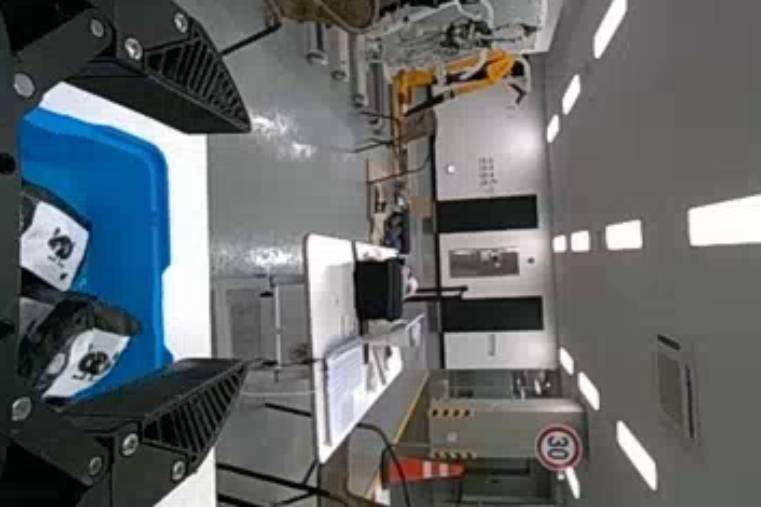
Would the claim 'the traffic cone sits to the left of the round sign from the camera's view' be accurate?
yes
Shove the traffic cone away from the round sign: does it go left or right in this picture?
left
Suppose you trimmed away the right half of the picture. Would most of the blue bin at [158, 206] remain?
yes
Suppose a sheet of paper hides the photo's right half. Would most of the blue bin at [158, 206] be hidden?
no
